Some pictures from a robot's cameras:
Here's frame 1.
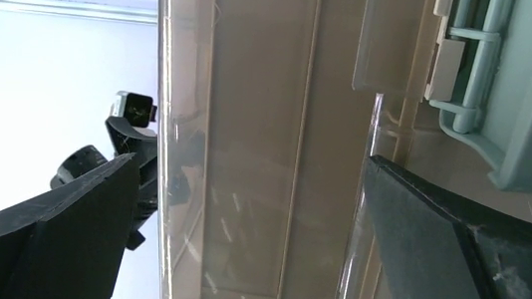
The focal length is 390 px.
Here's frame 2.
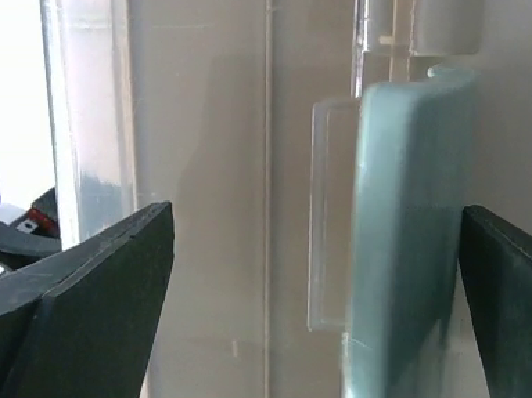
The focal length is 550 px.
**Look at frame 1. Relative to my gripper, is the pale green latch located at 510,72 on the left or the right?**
Right.

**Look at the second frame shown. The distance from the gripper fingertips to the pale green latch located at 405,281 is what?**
The fingertips are 4.4 centimeters from the pale green latch located at 405,281.

